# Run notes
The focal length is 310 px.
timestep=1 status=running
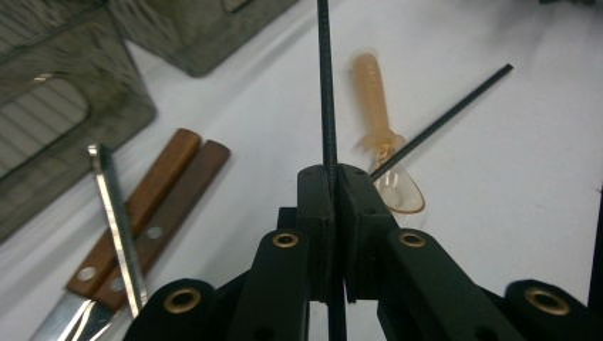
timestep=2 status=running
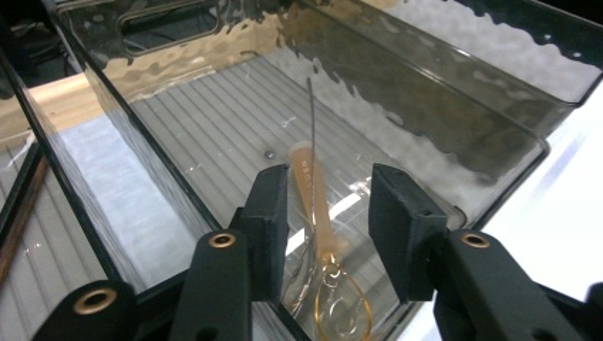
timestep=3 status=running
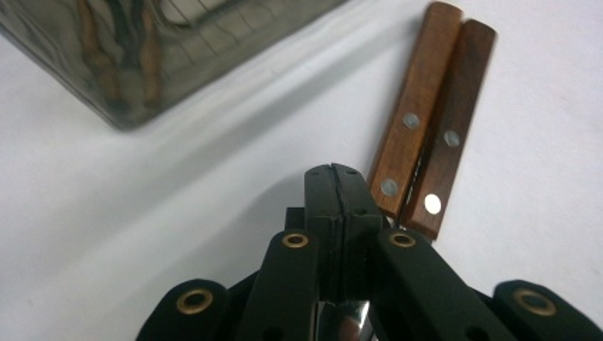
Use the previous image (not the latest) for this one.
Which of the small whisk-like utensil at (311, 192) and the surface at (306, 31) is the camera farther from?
surface at (306, 31)
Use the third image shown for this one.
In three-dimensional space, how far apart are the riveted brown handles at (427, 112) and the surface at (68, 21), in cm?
11.4
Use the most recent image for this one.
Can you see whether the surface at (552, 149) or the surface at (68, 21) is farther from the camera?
surface at (552, 149)
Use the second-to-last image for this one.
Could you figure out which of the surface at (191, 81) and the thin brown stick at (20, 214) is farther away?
surface at (191, 81)
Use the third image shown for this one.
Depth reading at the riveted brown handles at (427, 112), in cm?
11.7
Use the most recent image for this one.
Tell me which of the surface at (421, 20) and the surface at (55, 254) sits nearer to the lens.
surface at (55, 254)
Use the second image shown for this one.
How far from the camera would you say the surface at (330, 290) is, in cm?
17.2
